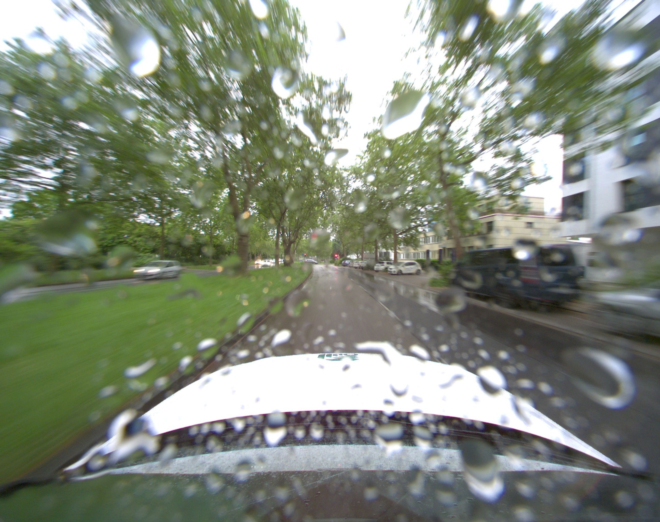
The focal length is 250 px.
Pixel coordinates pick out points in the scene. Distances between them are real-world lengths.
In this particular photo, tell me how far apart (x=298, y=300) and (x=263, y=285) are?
2141mm

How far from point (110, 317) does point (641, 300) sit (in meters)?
9.87

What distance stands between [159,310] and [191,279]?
267 inches

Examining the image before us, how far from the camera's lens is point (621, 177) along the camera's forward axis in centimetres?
1643

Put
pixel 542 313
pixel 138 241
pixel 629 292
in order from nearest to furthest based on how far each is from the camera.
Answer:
pixel 629 292 → pixel 542 313 → pixel 138 241

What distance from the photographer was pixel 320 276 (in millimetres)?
22039

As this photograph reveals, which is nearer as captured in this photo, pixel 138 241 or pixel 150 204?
pixel 150 204

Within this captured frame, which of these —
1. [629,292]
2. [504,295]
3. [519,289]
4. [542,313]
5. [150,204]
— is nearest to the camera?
[629,292]

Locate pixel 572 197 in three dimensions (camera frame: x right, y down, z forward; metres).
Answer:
(19.18, -4.89, 19.90)

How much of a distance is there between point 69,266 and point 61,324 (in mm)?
27123

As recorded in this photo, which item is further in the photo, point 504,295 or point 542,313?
point 504,295

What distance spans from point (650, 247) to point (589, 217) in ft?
12.7

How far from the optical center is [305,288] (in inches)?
514

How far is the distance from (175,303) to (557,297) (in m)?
10.3

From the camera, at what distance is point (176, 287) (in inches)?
340

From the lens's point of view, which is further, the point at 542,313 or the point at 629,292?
the point at 542,313

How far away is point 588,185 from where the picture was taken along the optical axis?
18.6 m

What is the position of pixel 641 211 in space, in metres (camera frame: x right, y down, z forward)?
(18.98, -2.90, 15.26)

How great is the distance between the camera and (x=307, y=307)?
26.7 feet

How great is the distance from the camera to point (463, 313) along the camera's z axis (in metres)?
7.13

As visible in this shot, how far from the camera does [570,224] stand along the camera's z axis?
1998 centimetres

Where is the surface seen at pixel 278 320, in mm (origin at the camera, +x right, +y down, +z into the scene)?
(-1460, 1578, 6481)

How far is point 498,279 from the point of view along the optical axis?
825 centimetres
